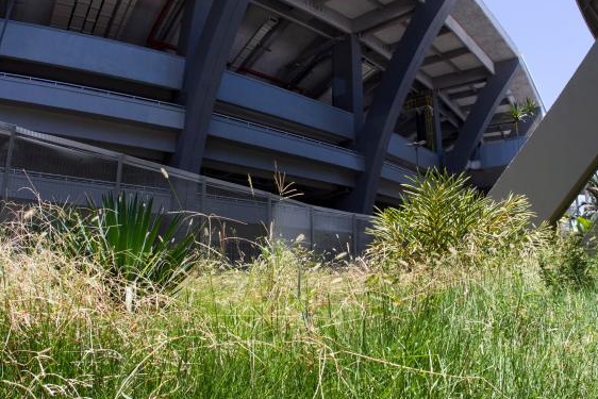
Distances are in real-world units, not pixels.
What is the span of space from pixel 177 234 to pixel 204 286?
297 inches

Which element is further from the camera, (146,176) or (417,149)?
(417,149)

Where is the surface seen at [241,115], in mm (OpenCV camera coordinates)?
(-3025, -4441, 30116)

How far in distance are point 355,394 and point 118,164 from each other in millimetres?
8920

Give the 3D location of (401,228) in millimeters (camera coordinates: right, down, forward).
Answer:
(1643, 459, 8884)

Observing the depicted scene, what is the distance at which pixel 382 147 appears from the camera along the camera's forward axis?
32.1 m

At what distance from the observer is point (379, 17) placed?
31770mm

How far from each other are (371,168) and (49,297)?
99.7 ft

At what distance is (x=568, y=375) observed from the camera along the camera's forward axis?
6.90 ft

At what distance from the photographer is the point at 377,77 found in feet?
135

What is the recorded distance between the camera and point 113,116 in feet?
77.3

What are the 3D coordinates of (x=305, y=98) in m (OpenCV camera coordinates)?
(0.42, -5.58, 31.23)

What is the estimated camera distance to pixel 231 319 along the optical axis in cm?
275

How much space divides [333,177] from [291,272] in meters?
29.0

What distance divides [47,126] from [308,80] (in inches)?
737

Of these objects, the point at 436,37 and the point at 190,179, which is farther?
the point at 436,37

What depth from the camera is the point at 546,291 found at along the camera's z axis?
386cm

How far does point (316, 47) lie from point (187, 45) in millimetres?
11187

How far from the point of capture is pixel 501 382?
6.17 feet

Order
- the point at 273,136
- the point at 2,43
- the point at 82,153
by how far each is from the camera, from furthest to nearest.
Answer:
the point at 273,136 > the point at 2,43 > the point at 82,153

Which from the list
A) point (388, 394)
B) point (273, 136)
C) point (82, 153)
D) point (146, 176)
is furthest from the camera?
point (273, 136)

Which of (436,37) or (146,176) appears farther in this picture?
(436,37)

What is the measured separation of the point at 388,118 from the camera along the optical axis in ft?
103
